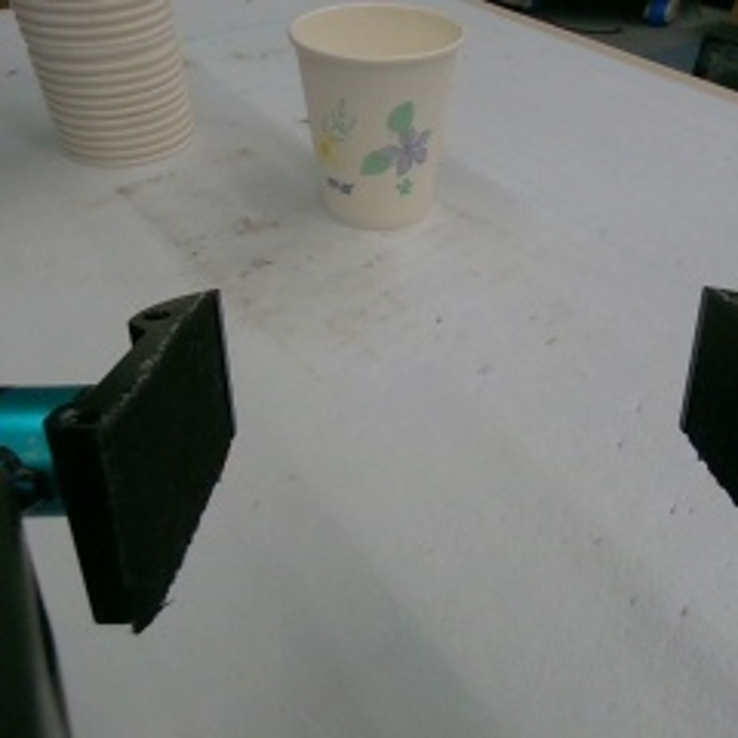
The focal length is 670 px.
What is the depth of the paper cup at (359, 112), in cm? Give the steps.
Actual span ≈ 5.8 cm
Edge pixels: (308, 103), (444, 127)
Apparent span = sqrt((444 - 308)^2 + (127 - 103)^2) = 138 px
Depth = focal length * actual span / apparent span = 670 * 5.8 / 138 = 28.2 cm
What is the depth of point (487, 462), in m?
0.213
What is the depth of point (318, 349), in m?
0.250
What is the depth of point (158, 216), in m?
0.313
